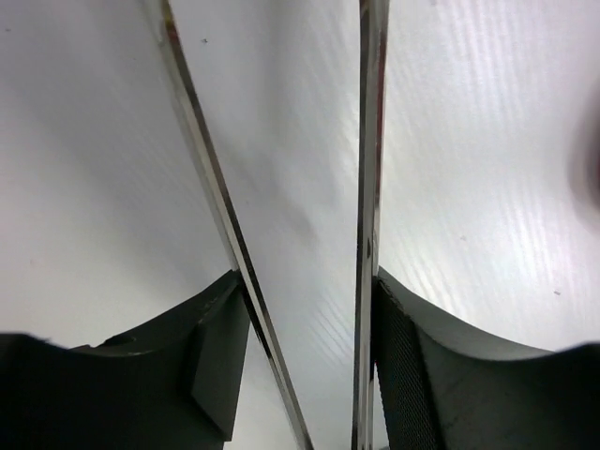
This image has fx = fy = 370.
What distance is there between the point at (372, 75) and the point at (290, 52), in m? The distance is about 0.035 meters.
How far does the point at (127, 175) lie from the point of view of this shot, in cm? I'd estimate 16.3 centimeters.
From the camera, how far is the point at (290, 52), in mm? The depth is 143 millimeters.
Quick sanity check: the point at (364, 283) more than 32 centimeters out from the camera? No
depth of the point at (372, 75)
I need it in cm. Depth: 15.0 centimeters.
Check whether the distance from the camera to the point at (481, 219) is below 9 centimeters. No
